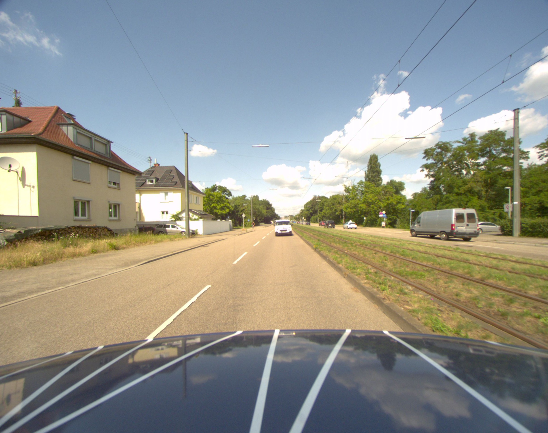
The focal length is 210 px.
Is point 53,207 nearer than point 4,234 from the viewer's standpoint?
No

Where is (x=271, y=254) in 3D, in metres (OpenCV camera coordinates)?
(-0.12, 1.98, 10.84)

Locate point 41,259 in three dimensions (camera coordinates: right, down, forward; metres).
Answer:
(-9.53, 1.78, 8.78)

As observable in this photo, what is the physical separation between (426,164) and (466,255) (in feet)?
149

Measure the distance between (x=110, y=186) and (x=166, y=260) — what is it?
47.7 ft

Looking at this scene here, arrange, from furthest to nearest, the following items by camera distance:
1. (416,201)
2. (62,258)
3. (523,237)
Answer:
(416,201), (523,237), (62,258)

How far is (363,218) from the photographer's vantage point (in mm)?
57284

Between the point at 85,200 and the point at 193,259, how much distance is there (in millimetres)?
13233

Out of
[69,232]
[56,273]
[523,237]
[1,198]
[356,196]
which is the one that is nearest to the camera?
[56,273]

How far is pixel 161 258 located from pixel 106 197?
13.4 metres

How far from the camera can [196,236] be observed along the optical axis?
25538mm

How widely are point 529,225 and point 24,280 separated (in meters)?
29.9

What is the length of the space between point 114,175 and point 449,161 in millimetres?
51970

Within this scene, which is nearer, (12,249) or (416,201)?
(12,249)

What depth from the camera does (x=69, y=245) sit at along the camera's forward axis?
1071 cm

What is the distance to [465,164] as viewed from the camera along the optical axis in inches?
1474

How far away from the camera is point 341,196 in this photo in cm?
7368

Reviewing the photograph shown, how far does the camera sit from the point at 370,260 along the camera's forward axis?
7.39 meters

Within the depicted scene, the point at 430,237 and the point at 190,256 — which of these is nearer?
the point at 190,256

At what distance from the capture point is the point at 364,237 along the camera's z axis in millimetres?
16503

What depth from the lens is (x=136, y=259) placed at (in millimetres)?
10197

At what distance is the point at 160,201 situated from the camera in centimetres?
3296

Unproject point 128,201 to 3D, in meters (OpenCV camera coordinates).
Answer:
(-14.69, -1.50, 21.70)
